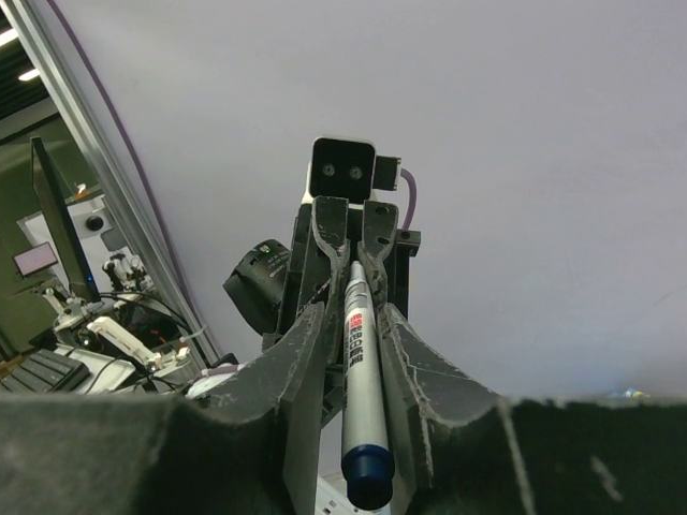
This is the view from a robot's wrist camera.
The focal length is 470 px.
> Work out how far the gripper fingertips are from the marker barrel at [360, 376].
3.0 cm.
